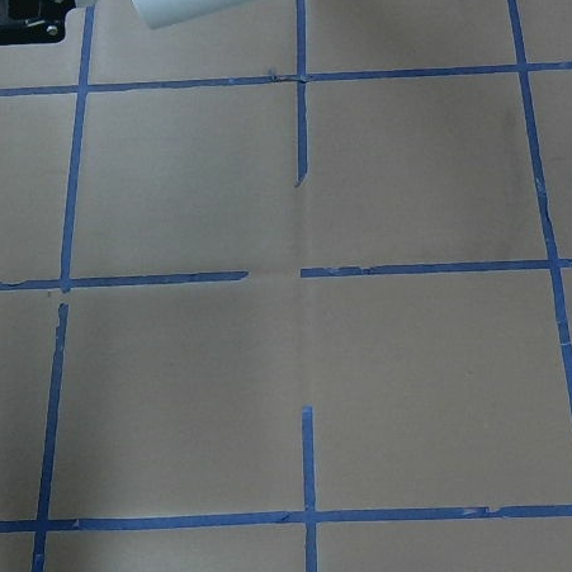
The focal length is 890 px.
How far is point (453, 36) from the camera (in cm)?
99.3
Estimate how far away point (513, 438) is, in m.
0.803
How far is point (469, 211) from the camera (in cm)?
90.3
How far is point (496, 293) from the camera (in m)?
0.864
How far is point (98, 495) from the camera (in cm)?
80.1
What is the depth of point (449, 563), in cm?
76.5
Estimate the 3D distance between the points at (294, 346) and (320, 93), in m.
0.296
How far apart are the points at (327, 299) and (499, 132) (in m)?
0.266
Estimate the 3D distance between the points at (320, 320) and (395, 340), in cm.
7.5
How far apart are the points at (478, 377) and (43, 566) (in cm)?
42.8
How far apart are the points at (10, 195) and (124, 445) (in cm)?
30.8
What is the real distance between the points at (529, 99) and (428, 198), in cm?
16.4
